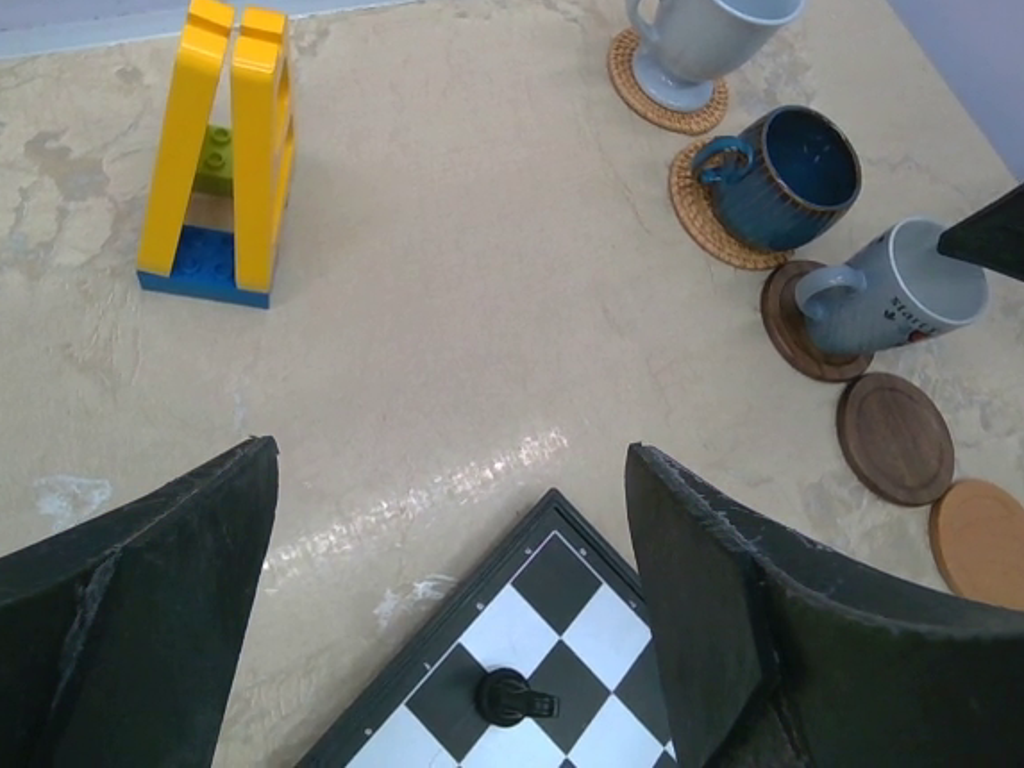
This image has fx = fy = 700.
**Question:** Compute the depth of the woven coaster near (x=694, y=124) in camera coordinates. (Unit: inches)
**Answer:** 20.0

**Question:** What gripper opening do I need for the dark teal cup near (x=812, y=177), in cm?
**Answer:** 9.5

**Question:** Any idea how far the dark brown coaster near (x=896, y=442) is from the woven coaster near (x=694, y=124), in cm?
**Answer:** 26.0

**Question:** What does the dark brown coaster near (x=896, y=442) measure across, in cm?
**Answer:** 9.0

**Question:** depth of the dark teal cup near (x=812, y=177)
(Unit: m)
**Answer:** 0.471

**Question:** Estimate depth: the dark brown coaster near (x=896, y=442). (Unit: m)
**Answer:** 0.453

